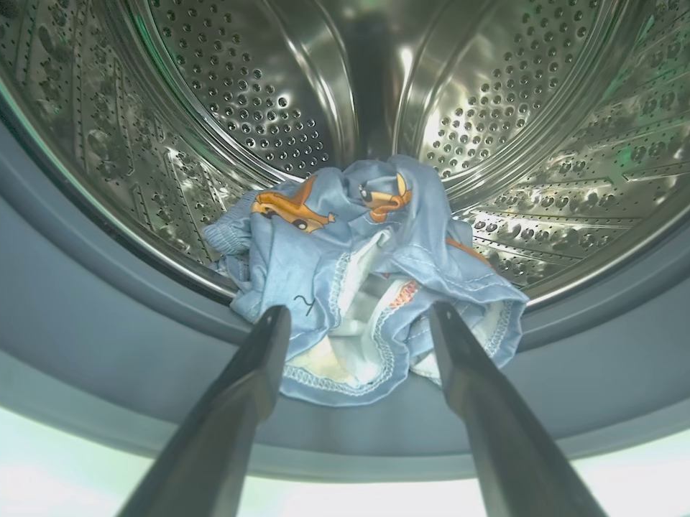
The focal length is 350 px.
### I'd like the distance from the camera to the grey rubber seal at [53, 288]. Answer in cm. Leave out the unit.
11.7

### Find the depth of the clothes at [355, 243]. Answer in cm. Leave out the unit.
17.1

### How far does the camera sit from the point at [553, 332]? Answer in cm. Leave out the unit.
17.3

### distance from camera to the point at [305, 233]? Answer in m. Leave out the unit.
0.178

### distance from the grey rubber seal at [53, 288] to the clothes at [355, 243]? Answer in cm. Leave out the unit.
11.4

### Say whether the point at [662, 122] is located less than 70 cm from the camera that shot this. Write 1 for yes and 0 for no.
1

